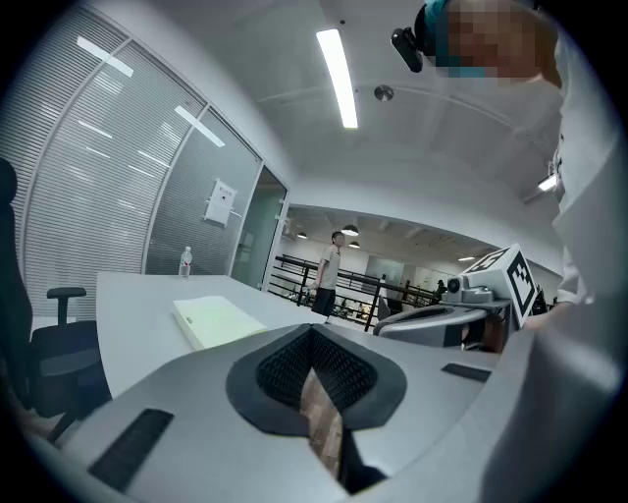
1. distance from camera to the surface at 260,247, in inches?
approximately 100.9 in
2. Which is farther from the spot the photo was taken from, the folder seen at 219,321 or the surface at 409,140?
the surface at 409,140
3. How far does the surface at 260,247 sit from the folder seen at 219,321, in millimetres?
approximately 2233 mm
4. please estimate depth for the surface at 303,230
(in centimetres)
approximately 561.0 cm
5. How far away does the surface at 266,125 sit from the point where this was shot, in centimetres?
approximately 179.3 cm
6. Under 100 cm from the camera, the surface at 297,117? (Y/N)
N
